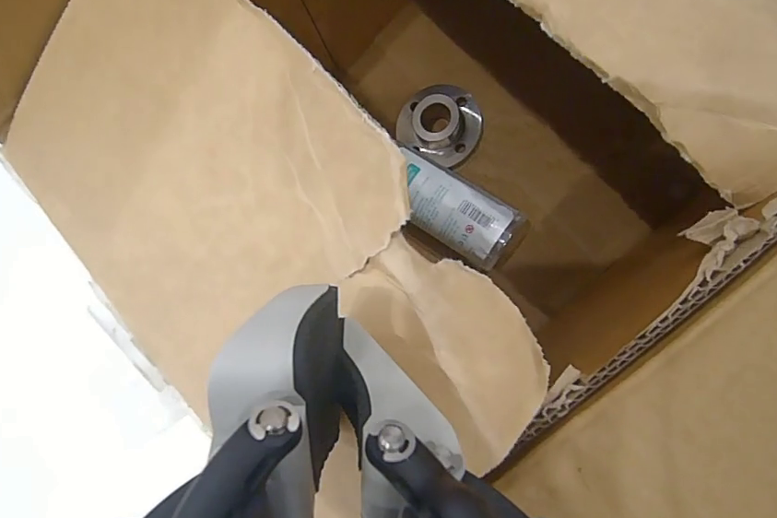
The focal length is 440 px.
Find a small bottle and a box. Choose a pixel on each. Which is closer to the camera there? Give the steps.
Small bottle: pixel (468, 219), depth: about 25.2 cm
Box: pixel (738, 0), depth: about 11.7 cm
Compare the depths: 11.7 < 25.2
Closer: box
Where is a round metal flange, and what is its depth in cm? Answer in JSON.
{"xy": [440, 122], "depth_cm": 28.8}
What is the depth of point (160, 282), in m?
0.166
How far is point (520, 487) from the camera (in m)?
0.134
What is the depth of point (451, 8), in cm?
28.2
